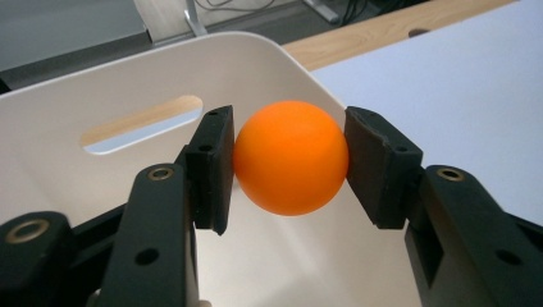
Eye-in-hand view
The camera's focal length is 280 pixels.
Find the distance between point x=267, y=90 and point x=50, y=68. Answer in m. Leave out the unit.
Answer:
1.822
Looking at this photo, what's the depth of point x=50, y=68? Answer in m. Leave out the unit.
Answer:
1.495
How far is point x=255, y=106 to point x=115, y=35? Answer in m. Leave out the unit.
Answer:
1.714
what's the gap in depth from point x=255, y=106 to point x=529, y=161
Answer in m. Leave out the unit.
Answer:
0.083
What is the distance between the camera and point x=115, y=35? Answer in m. Leave out the unit.
Answer:
1.548
Distance of point x=267, y=90 from the lens? Answer in m. Leave out the unit.
Answer:
0.185
Point x=524, y=69 is how far from the camera? Answer in m. Leave out the unit.
Answer:
0.380
